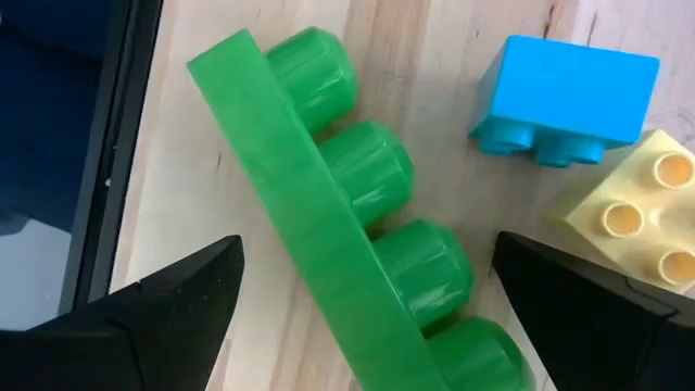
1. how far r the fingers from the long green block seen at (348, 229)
3.2 cm
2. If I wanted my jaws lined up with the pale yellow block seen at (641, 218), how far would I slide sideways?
right 5.6 cm
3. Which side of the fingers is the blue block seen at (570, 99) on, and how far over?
right 3.6 cm
